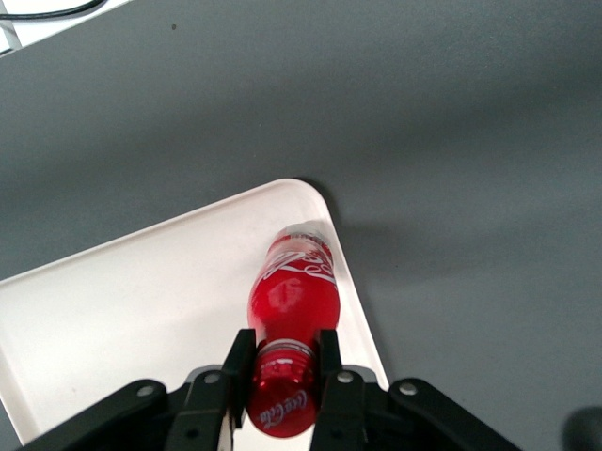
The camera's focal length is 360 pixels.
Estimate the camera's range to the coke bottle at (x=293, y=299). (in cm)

16.4

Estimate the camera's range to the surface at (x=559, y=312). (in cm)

29.7

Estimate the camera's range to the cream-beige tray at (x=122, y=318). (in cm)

33.4

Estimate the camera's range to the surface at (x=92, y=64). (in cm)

30.3

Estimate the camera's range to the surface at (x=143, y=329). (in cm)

33.4

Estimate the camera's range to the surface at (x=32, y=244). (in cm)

33.2

